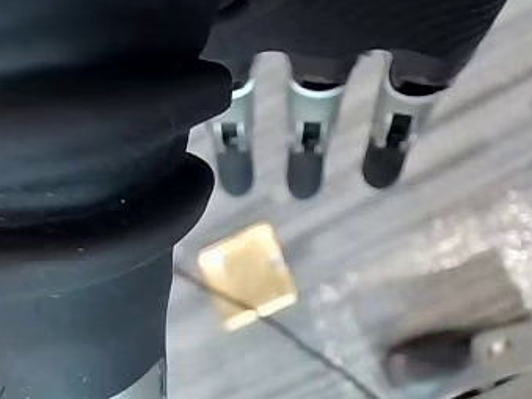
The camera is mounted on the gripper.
How wide is the brass floor plate seen at (242, 266) where the fingers would close on it in cm?

Edge to edge, the brass floor plate seen at (242, 266) spans 11.0 cm.

distance camera the brass floor plate seen at (242, 266)
In cm, please.

From where the picture was taken, the brass floor plate seen at (242, 266) is about 69.2 cm away.

